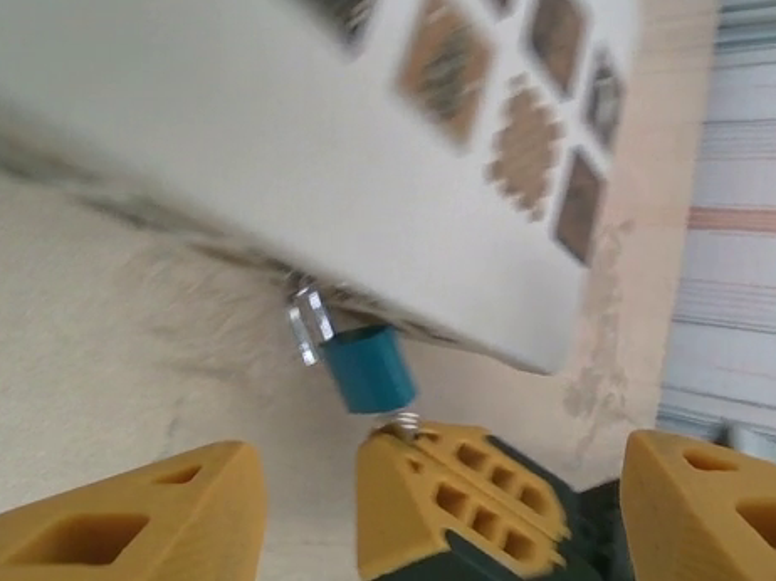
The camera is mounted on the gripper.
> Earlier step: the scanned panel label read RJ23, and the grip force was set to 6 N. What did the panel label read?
The panel label read RJ23.
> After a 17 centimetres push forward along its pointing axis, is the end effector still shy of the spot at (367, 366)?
no
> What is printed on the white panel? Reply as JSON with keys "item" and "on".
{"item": "brown patterned shapes", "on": "white panel"}
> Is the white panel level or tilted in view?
Tilted in view
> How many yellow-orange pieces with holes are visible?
There are three yellow-orange pieces with holes.
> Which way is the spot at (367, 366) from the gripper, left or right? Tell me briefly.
The spot at (367, 366) lies to the gripper's left.
